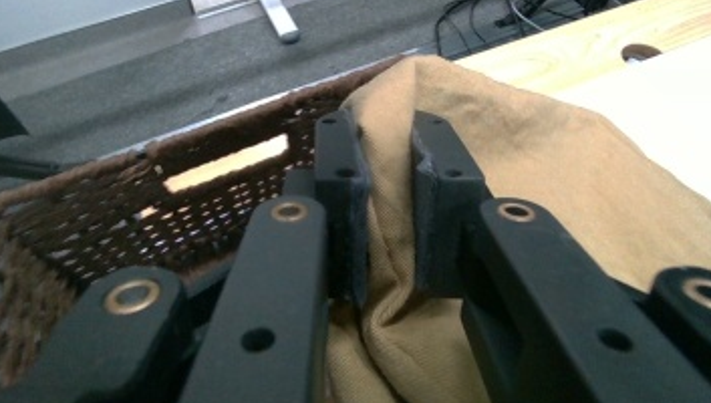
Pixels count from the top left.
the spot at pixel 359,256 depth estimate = 9 cm.
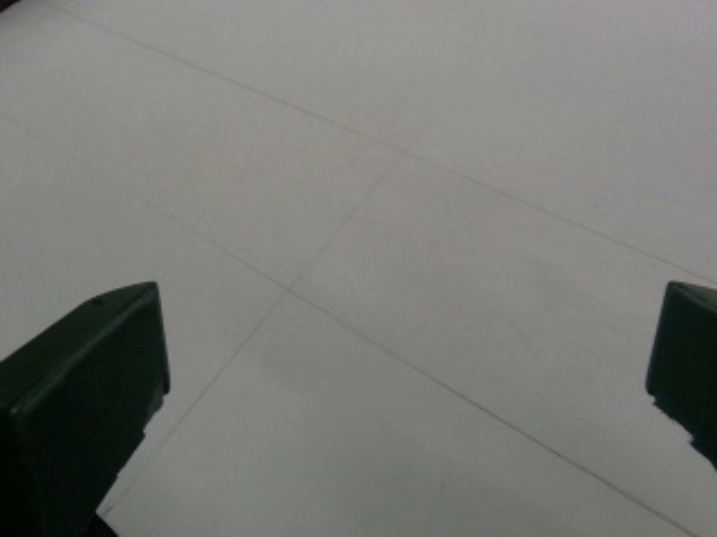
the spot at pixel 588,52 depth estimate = 27 cm.
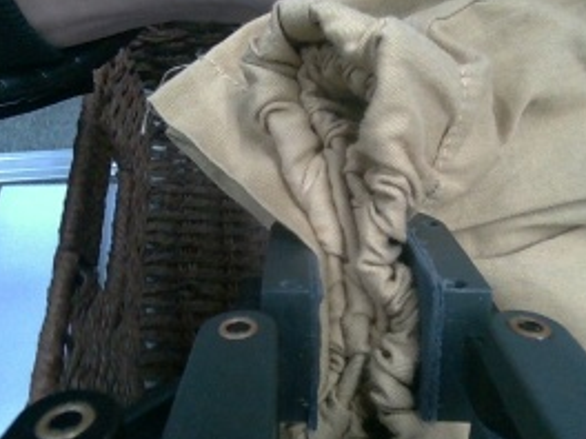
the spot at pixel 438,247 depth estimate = 9 cm.
